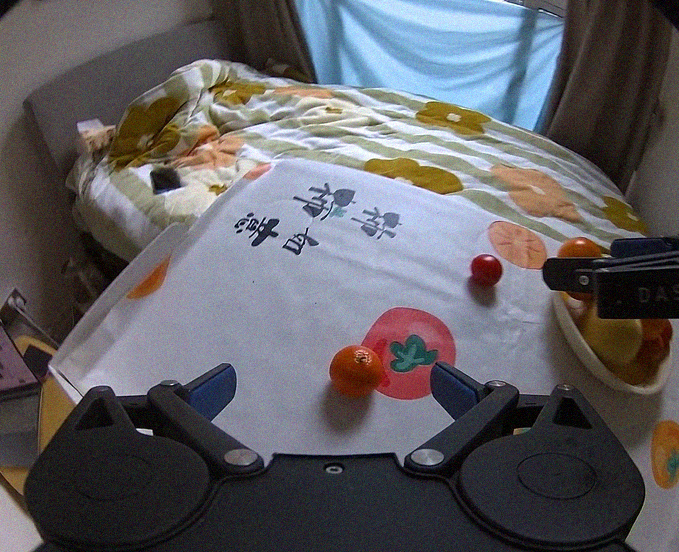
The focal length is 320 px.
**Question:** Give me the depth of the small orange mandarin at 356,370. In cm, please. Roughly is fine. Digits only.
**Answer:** 21

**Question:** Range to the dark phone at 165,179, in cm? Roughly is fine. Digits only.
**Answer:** 76

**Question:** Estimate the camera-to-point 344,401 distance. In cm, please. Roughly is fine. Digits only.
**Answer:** 22

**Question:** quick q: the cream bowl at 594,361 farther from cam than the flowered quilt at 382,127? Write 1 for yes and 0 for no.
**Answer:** 0

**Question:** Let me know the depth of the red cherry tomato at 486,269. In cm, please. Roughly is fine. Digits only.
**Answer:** 28

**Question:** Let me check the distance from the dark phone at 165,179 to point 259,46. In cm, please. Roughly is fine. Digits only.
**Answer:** 118

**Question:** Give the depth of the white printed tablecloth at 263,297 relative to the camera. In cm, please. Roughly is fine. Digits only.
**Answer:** 28

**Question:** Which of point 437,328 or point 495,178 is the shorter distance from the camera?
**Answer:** point 437,328

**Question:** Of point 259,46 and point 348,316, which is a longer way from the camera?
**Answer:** point 259,46

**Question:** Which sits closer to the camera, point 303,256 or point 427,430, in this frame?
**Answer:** point 427,430

